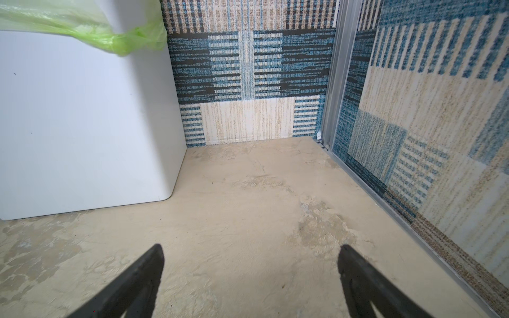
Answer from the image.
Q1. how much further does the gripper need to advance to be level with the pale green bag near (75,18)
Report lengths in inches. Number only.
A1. 6

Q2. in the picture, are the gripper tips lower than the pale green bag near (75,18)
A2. yes

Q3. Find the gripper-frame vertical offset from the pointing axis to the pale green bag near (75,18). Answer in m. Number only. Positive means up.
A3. 0.12

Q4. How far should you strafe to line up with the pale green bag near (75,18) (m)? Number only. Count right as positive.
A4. -0.17

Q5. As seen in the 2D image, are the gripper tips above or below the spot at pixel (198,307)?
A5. above

